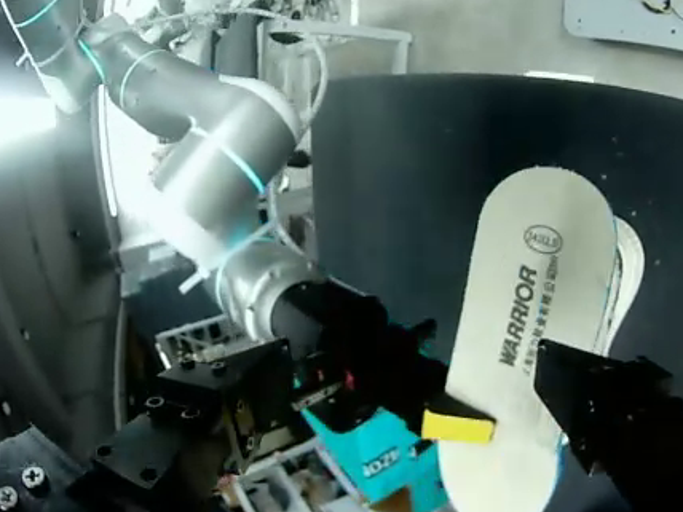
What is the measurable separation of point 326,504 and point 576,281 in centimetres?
232.0

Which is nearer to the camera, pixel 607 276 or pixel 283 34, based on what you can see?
pixel 607 276

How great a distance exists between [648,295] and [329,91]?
565 mm

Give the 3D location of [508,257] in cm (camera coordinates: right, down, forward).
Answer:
(7.2, 0.1, 13.4)

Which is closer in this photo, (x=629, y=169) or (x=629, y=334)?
(x=629, y=169)

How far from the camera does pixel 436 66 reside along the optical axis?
3.887ft

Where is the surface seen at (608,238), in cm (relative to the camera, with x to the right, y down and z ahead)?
(9.6, -0.5, 9.4)

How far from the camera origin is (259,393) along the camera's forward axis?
0.296ft

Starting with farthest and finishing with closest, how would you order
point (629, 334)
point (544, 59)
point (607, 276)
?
point (544, 59)
point (629, 334)
point (607, 276)

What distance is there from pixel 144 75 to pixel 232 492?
2.681 metres

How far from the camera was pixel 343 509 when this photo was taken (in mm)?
1725

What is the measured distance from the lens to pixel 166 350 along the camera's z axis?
12.917 feet

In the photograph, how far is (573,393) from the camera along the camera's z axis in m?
0.069

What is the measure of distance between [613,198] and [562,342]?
160mm

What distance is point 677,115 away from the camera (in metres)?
0.126

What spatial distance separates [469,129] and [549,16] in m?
0.858

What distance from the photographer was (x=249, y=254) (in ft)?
1.026

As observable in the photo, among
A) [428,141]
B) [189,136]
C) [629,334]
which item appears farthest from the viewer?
[428,141]

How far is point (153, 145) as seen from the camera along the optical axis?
4102 mm

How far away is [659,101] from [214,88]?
1.265 ft

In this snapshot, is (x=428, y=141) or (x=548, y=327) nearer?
(x=548, y=327)

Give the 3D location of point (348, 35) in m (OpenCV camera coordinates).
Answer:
(-0.012, -0.890, 1.171)

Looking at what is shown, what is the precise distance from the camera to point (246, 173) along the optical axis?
0.287 metres
